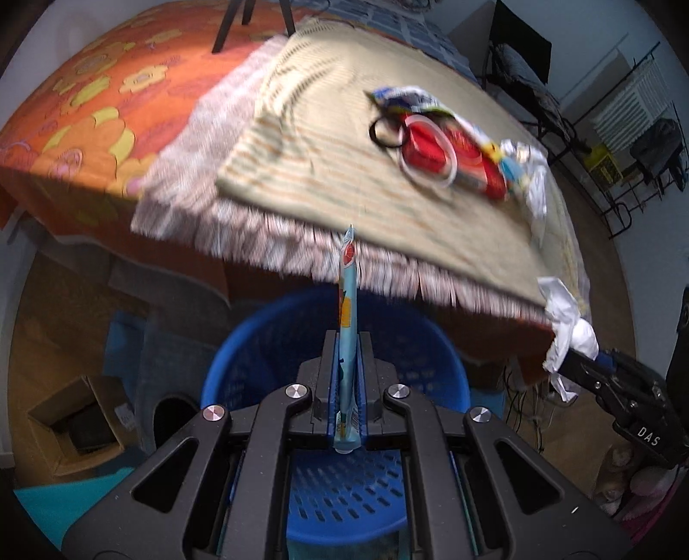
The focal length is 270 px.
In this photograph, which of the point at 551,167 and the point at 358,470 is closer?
the point at 358,470

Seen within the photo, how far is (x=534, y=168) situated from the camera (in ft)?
0.787

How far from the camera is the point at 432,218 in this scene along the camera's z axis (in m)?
0.220

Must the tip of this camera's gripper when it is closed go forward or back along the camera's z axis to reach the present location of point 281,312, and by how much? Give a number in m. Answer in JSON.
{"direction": "forward", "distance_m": 0.080}

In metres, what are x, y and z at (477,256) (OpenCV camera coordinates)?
(0.124, -0.015, 0.227)

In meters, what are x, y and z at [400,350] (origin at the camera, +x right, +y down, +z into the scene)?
(0.066, 0.093, 0.302)

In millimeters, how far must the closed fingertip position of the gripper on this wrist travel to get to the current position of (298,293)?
98

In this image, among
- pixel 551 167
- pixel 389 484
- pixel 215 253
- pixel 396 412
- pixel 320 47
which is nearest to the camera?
pixel 396 412

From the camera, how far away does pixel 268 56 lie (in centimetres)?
23.9

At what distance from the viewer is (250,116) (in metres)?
0.192

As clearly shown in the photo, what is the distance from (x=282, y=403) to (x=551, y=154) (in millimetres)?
2400

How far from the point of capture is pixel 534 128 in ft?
4.841

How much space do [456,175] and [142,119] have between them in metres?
0.320

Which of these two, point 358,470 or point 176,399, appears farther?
point 176,399

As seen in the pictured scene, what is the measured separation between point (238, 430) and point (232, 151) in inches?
7.03

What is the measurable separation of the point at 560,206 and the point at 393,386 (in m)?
0.559

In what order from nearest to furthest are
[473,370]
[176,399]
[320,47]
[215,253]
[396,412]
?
[396,412] → [215,253] → [320,47] → [176,399] → [473,370]

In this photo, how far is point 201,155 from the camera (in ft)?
0.553

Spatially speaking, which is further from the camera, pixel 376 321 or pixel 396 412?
pixel 376 321

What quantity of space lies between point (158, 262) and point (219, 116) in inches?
7.43

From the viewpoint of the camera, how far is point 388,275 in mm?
190

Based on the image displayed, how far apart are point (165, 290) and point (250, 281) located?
0.295m

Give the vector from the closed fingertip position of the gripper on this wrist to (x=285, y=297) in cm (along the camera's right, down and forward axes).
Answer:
(-4.9, -1.4, 8.4)

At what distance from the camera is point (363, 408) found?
7.4cm

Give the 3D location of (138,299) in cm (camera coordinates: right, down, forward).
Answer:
(-38.0, 5.0, 37.7)

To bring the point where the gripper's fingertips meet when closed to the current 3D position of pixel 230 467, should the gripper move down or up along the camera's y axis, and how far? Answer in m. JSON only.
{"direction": "down", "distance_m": 0.023}

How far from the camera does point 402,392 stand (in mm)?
77
